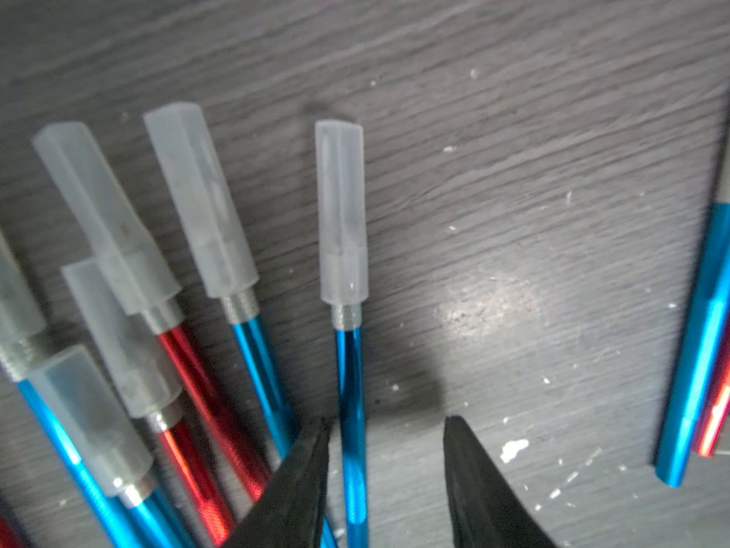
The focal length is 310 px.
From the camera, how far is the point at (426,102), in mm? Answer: 74 mm.
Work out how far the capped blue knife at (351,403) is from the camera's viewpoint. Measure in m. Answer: 0.091 m.
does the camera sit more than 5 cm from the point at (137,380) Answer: Yes.
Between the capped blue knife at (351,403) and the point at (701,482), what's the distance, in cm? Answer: 14.2 cm.
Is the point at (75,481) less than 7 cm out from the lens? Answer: No.
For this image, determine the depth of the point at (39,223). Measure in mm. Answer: 80 mm.
